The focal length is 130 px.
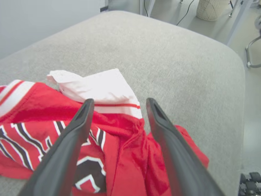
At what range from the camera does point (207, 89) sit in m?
0.305

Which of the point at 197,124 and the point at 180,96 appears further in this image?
the point at 180,96

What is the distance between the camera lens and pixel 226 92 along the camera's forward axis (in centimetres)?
31.2

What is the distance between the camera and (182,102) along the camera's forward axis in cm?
26.3

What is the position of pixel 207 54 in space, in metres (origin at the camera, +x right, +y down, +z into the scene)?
(0.214, -0.121, 0.390)

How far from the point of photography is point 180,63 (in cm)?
34.4

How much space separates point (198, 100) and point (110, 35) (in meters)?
0.289

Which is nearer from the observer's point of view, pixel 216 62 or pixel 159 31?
pixel 216 62

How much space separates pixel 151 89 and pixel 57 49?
240 millimetres

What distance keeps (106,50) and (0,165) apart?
0.288 metres

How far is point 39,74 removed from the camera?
228 mm

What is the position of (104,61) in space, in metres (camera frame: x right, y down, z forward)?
(-0.057, -0.082, 0.289)

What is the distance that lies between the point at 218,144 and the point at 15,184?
11.07 inches

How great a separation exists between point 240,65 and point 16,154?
516 millimetres

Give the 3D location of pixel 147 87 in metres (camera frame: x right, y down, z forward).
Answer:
(0.033, -0.021, 0.263)

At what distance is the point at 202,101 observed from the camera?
10.97 inches

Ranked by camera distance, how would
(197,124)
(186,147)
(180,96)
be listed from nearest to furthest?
(186,147) → (197,124) → (180,96)

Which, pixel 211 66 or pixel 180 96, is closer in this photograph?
pixel 180 96

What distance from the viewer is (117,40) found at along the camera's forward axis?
0.369 meters

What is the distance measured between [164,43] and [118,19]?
207 mm

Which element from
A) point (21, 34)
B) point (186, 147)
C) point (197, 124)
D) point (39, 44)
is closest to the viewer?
point (186, 147)

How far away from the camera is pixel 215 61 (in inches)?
14.82

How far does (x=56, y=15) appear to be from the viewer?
466 mm
